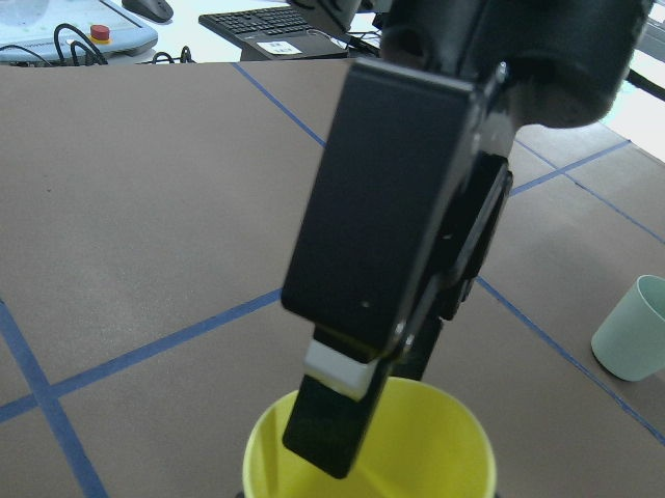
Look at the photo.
Q1. If I'm looking through this camera, how far away is point (165,221)?
A1. about 0.435 m

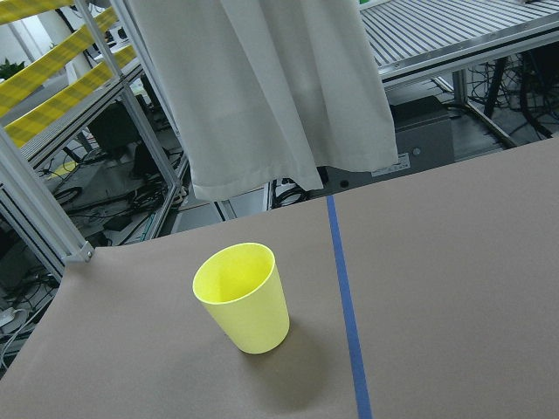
Q2. If I'm looking through this camera, how far away is point (156,44)?
A2. about 0.981 m

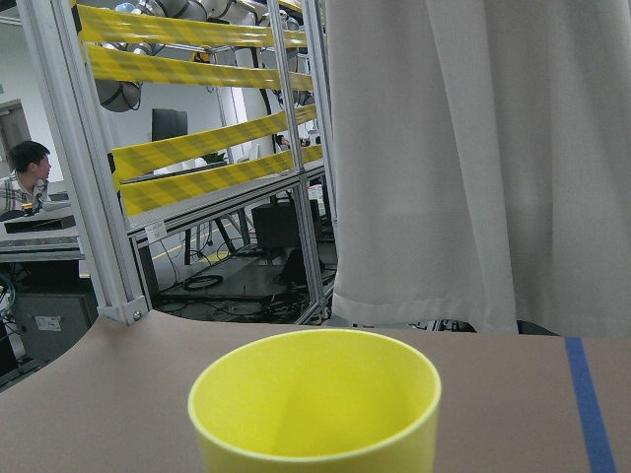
Q3. If I'm looking through this camera, how far away is point (442,407)?
A3. about 0.265 m

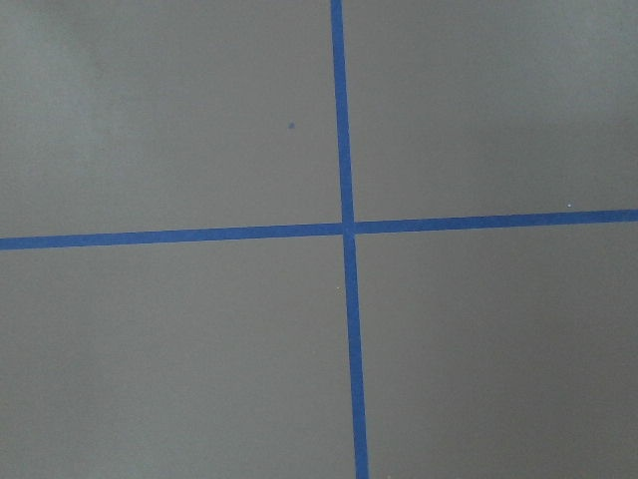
Q4. If I'm looking through this camera, how far away is point (43,41)?
A4. about 0.426 m

